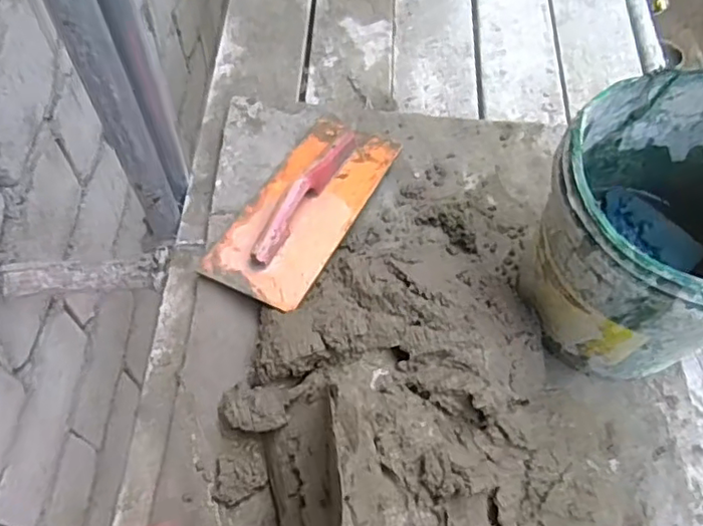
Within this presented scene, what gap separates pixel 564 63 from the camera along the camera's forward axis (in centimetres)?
116.9

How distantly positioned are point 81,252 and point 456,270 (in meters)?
0.85

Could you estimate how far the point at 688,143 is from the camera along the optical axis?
0.79 metres

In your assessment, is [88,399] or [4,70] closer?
[4,70]

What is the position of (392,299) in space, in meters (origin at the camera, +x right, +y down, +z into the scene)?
(0.051, 0.046, 0.784)

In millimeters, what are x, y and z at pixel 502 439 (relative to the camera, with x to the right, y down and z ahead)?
(176, 205, 732)

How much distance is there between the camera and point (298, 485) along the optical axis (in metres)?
0.70

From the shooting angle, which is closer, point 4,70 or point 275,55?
point 4,70

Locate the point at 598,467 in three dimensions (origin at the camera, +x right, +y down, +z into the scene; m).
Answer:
(0.311, 0.258, 0.793)

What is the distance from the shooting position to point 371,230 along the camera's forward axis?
94.6 cm

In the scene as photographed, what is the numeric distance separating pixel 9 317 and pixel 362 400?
0.66 metres

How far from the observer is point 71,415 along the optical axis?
52.34 inches

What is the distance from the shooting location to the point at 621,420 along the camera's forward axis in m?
0.83

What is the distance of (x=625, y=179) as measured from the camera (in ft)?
2.82

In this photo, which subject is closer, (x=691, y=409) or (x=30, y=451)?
(x=691, y=409)

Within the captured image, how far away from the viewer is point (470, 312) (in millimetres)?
772

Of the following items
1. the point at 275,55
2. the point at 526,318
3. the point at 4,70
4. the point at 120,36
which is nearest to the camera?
the point at 120,36

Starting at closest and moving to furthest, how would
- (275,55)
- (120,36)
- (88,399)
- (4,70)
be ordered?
(120,36)
(4,70)
(275,55)
(88,399)

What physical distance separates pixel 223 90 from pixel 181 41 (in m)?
1.03

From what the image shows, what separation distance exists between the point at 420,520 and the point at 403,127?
25.07 inches

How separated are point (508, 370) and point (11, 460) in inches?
34.19

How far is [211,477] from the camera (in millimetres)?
766

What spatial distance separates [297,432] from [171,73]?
4.756ft
